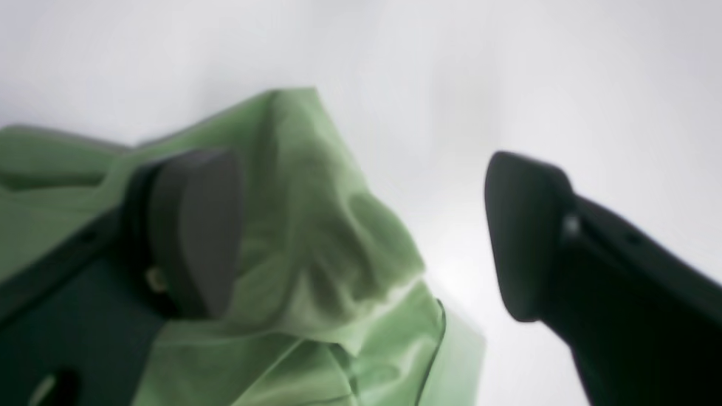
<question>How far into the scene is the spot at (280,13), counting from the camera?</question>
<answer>Roughly 21.5cm</answer>
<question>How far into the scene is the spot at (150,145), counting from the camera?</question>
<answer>Roughly 19.6cm</answer>
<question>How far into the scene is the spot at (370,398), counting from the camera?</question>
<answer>Roughly 20.0cm</answer>
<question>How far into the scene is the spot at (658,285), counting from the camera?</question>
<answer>Roughly 5.8cm</answer>
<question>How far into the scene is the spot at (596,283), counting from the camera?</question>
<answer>Roughly 6.7cm</answer>
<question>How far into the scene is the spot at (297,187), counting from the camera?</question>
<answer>Roughly 17.0cm</answer>
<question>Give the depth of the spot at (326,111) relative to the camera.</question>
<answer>Roughly 21.7cm</answer>
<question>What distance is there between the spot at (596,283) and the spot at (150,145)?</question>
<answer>Roughly 19.5cm</answer>
